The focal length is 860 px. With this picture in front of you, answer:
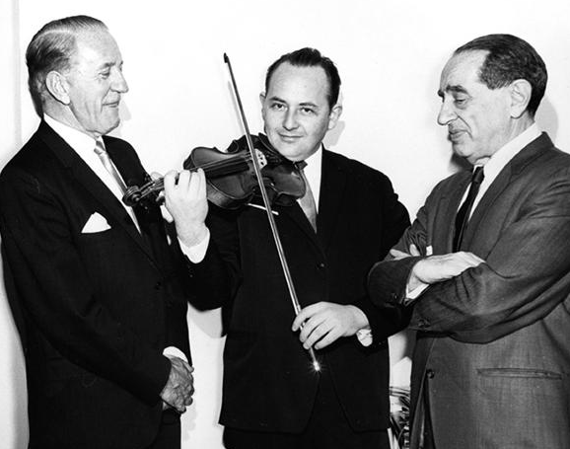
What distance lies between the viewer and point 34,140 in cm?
259

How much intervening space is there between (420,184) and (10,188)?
1832 mm

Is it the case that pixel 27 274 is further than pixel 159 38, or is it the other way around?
pixel 159 38

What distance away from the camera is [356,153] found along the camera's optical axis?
363 centimetres

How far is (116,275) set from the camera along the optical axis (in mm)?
2513

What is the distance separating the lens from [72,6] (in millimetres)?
3226

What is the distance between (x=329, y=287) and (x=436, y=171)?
1.09 m

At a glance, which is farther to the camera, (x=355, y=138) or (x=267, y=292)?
(x=355, y=138)

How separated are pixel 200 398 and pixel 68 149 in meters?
1.28

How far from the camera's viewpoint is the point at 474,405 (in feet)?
7.68

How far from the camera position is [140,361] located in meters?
2.41

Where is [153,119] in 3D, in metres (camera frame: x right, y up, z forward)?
(-0.51, 0.41, 3.36)

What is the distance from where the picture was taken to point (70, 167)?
2533mm

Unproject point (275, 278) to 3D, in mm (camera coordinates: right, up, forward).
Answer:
(-31, -177, 2814)

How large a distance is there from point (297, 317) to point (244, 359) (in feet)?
0.91

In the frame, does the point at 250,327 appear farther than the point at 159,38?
No

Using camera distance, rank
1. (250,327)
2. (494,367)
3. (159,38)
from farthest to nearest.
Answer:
(159,38) → (250,327) → (494,367)

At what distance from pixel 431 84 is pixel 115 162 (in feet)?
4.90

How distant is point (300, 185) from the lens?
109 inches

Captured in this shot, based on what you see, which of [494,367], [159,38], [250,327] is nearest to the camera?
[494,367]

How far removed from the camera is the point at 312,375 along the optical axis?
8.91ft

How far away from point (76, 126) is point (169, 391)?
847mm

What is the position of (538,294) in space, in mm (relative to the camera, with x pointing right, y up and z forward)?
(686, -189, 2330)
